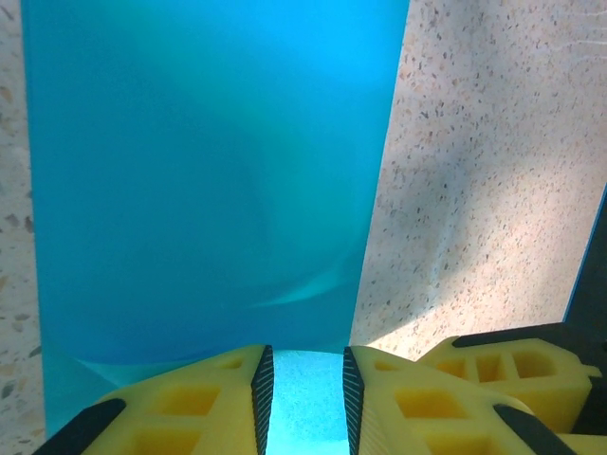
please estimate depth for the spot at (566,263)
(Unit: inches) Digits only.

14.8

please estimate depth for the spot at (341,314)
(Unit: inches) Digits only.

5.3

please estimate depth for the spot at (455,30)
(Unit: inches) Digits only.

5.4

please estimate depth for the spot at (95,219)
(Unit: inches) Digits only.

2.8

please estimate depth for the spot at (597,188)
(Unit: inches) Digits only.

15.1

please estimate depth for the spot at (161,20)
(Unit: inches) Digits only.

2.8

